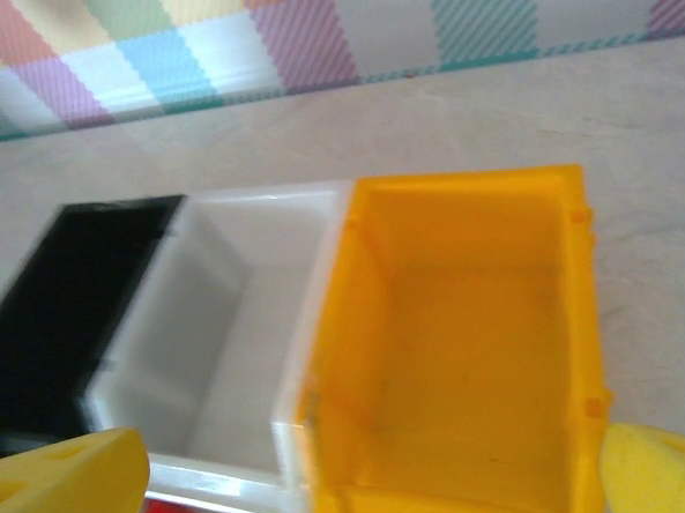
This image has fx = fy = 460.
Assuming x increases rightward, does the white bin at pixel (208, 335) have a larger x-coordinate than the image's centre pixel?
no
If this image were split down the middle into two tiles, which tile would lack the part of the yellow-orange bin at pixel (462, 347), left or right?
left
Ignoring the half of the frame that the part of the white bin at pixel (208, 335) is missing from, which half remains to look at, left or right?
left
